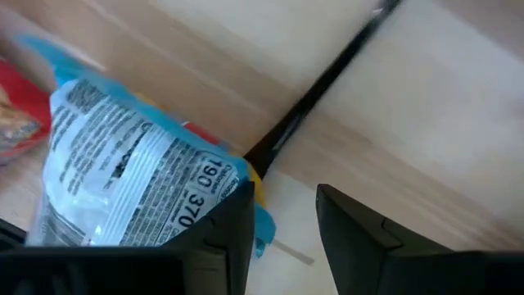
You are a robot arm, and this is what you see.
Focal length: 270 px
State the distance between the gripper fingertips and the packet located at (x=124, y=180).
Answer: Distance is 64 millimeters.
